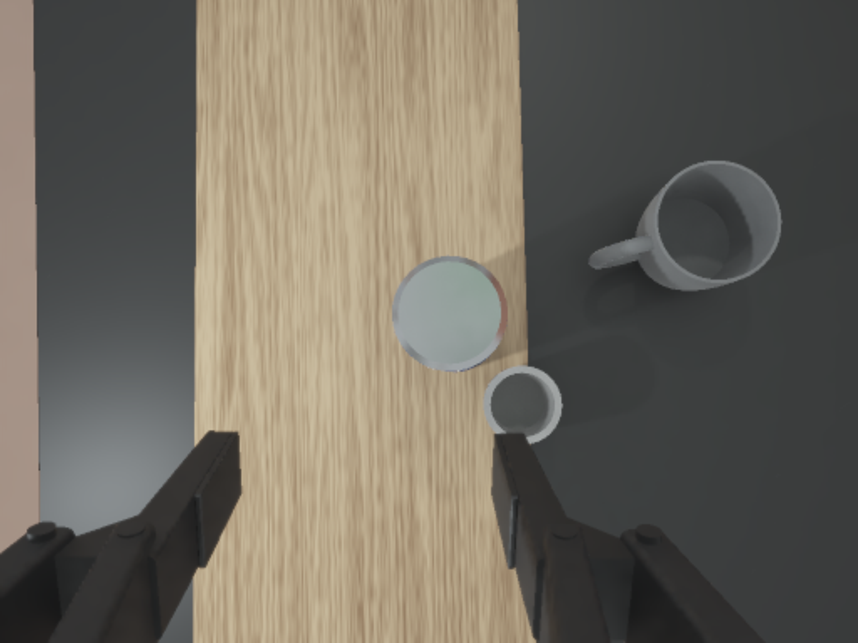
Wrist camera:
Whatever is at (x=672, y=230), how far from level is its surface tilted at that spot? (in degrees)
Approximately 0 degrees.
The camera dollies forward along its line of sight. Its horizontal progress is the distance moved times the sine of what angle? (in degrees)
Approximately 6 degrees.
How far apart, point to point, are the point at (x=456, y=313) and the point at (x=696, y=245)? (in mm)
Approximately 217 mm.
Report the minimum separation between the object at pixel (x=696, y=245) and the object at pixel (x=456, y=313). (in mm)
Approximately 68 mm.
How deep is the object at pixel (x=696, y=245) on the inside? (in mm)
Approximately 71 mm.
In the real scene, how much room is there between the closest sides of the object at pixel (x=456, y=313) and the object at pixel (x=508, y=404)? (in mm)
Approximately 13 mm.
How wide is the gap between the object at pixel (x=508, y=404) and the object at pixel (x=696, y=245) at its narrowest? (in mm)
Approximately 80 mm.
